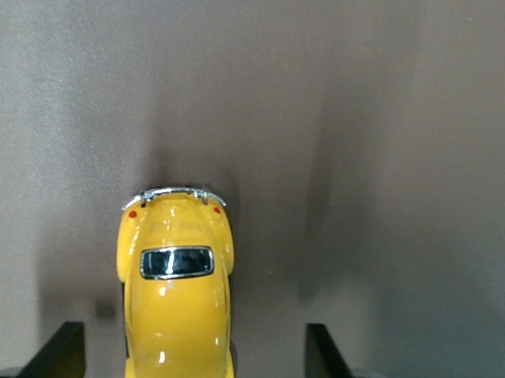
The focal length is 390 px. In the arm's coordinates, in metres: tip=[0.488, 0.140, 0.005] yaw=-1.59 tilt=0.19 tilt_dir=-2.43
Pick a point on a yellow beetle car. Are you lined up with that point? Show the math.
Yellow beetle car: pixel (178, 314)
Spot straight below the gripper: (196, 334)
Offset right in the picture ≈ -0.007 m
Offset up in the picture ≈ 0.025 m
Picture right, in the arm's axes = (cos(yaw), sin(yaw)) = (cos(-1.59), sin(-1.59)) = (-0.019, -1.000)
Picture up, in the arm's axes = (-sin(yaw), cos(yaw)) = (1.000, -0.019)
Move = offset right × picture right + offset up × picture up = -0.007 × (-0.019, -1.000) + 0.025 × (1.000, -0.019) = (0.025, 0.007) m
Target = tip + move = (0.488, 0.140) + (0.025, 0.007) = (0.513, 0.147) m
Length of the move = √(0.025² + 0.007²) = 0.026 m
Lined up (within 0.02 m)? 0.026 ≥ 0.02, so no
